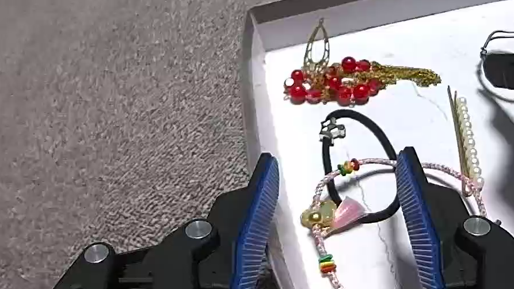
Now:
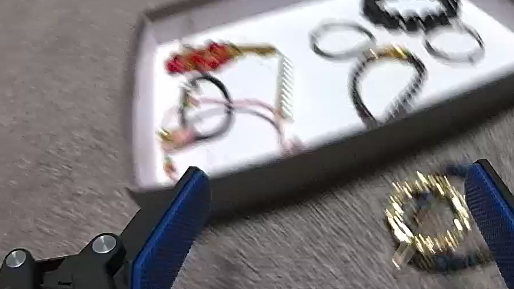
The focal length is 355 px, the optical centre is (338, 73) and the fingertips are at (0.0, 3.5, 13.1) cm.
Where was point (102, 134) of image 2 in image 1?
[200, 191]
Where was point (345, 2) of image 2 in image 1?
[500, 17]
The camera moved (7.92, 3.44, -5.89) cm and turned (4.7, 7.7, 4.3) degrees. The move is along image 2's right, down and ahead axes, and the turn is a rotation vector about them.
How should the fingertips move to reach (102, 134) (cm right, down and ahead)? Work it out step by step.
Match in image 1: (200, 191)
Lens distortion: large, but it mostly cancels out here
Corrected for the turn = (200, 191) rotated by (-4.7, -7.7, -4.3) degrees = (147, 246)
Parallax in y = 246 − 134 = 112 px
Pixels from centre = 246 − 73 = 173 px
Depth = (focal length × move down − pixels from centre × move ahead) / parallax = (355 × 3.44 − 173 × (-5.89)) / 112 = (1221.2 − (-1018.97)) / 112 = 2240.17 / 112 = 20.0 cm
Right of the camera ≈ -16.0 cm
Down from the camera ≈ 4.1 cm
From the fingertips = (right, down, depth) − fingertips = (-16.0, 4.1, 20.0) − (0.0, 3.5, 13.1) = (-16.0, 0.6, 6.9) cm
If I closed now, would that point be between the fingertips? no
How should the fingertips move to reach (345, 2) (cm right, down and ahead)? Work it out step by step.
Match in image 1: (500, 17)
Lens distortion: too large to triangulate
Estimated depth ≈ 32.3 cm
Right of the camera = (x − centre x) × depth / focal length = (345 − 338) × 32.3 / 355 = 0.6 cm
Down from the camera = (y − centre y) × depth / focal length = (2 − 73) × 32.3 / 355 = -6.5 cm
From the fingertips = (right, down, depth) − fingertips = (0.6, -6.5, 32.3) − (0.0, 3.5, 13.1) = (0.6, -10.0, 19.2) cm
If I closed now, would that point be between the fingertips? no
